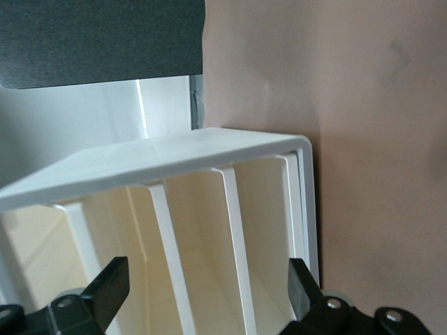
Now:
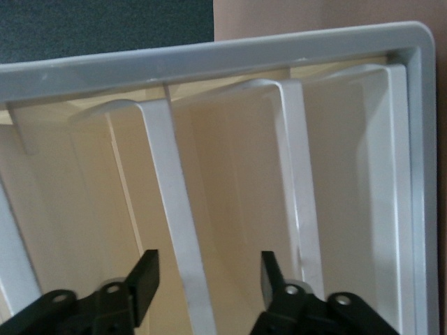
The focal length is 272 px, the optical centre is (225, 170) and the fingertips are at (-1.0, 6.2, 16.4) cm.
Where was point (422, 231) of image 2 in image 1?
[307, 244]
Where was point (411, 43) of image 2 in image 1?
[297, 147]
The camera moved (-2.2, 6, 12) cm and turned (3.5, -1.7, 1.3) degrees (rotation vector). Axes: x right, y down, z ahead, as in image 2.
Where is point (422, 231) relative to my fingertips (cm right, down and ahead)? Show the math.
Same point in image 1: (307, 244)
Lens distortion: small
Corrected for the turn = (307, 244) rotated by (-3.5, 1.7, -1.3) degrees = (319, 261)
Shift in x = 319 - 422 = -103 px
Pixels from centre = 319 - 225 = 94 px
Depth = (focal length * move right - pixels from centre * move ahead) / shift = (272 * (-2.2) - 94 * 12) / (-103) = (-598.4 - 1128) / (-103) = -1726.4 / (-103) = 16.8 cm
Right of the camera = (x - centre x) * depth / focal length = (422 - 225) * 16.8 / 272 = 12.2 cm
Down from the camera = (y - centre y) * depth / focal length = (231 - 170) * 16.8 / 272 = 3.8 cm
From the fingertips = (right, down, depth) - fingertips = (12.2, 3.8, 16.8) - (-1.0, 6.2, 16.4) = (13.2, -2.4, 0.4) cm
Between the fingers? no
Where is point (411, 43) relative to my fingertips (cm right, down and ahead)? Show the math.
Same point in image 1: (297, 147)
Lens distortion: small
Corrected for the turn = (297, 147) rotated by (-3.5, 1.7, -1.3) degrees = (305, 162)
Shift in y = 162 - 43 = 119 px
Pixels from centre = 162 - 170 = -8 px
Depth = (focal length * move down - pixels from centre * move ahead) / shift = (272 * 6 - (-8) * 12) / 119 = (1632 - (-96)) / 119 = 1728 / 119 = 14.5 cm
Right of the camera ≈ 10.1 cm
Down from the camera ≈ -6.9 cm
From the fingertips = (right, down, depth) - fingertips = (10.1, -6.9, 14.5) - (-1.0, 6.2, 16.4) = (11.1, -13.1, -1.9) cm
Between the fingers? no
